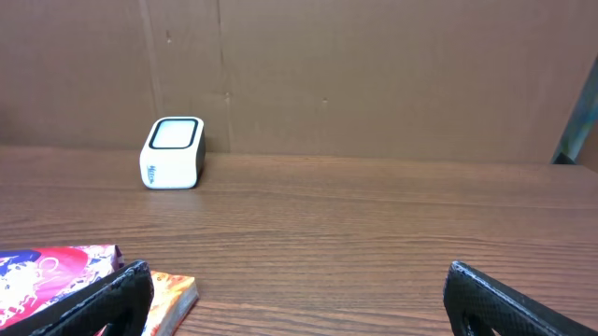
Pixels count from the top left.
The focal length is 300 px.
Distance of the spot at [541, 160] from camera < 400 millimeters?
nope
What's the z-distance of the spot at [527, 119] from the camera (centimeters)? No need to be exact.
59
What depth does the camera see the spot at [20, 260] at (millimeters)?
255
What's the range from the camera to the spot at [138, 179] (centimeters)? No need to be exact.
54
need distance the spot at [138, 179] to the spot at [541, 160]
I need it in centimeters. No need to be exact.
79
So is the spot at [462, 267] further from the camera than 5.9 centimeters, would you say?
yep
